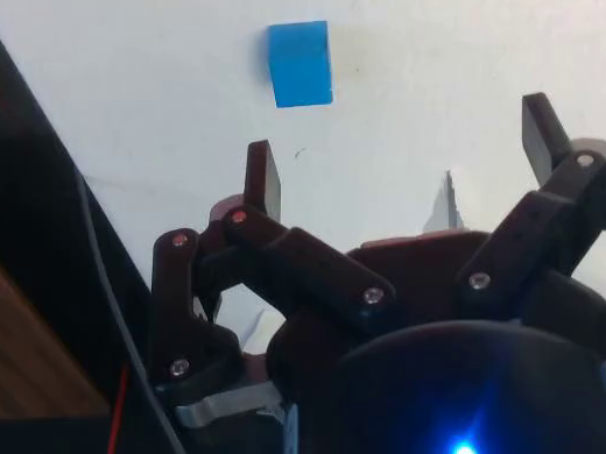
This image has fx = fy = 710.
| the large blue block seen at (300, 63) z-depth (meters) | 0.571 |
| range to the spot at pixel (11, 388) (meters) | 1.194 |
| measured depth of the spot at pixel (90, 397) (meters) | 1.217 |
